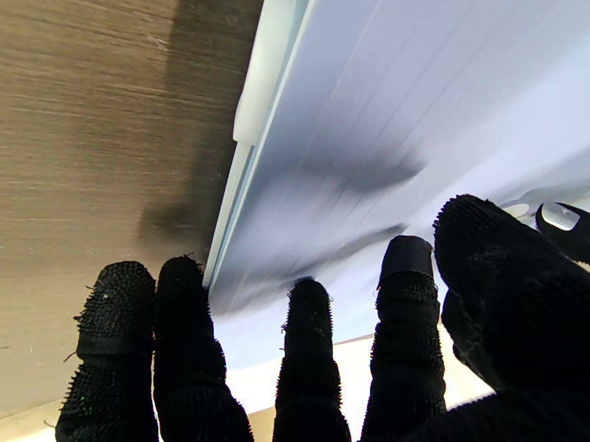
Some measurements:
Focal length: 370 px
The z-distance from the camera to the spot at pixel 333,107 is 89 mm.
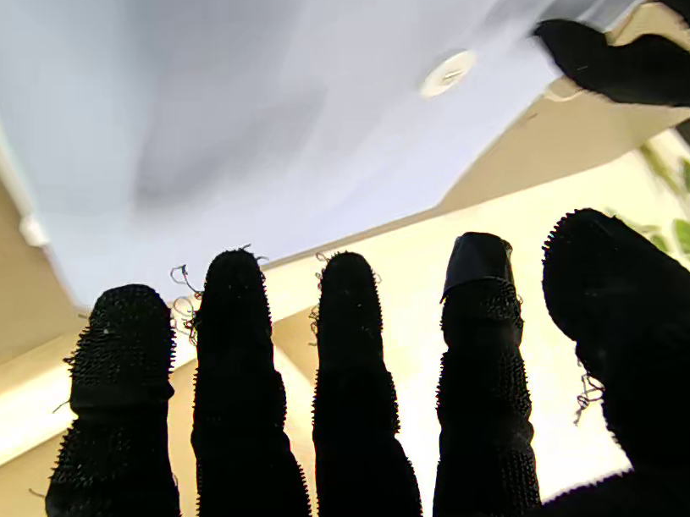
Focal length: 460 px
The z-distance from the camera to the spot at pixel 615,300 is 70 mm.
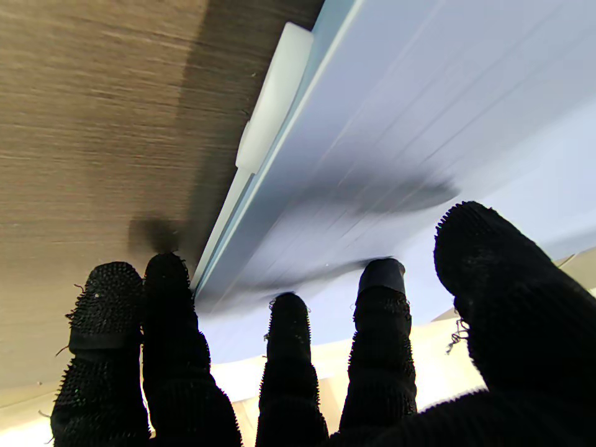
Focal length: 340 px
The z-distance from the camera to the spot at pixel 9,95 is 67 mm.
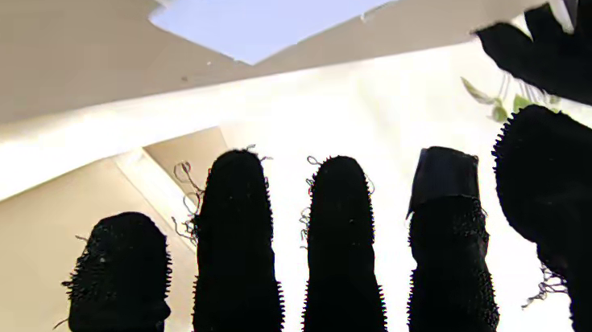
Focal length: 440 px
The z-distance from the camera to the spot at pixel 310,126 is 640 mm.
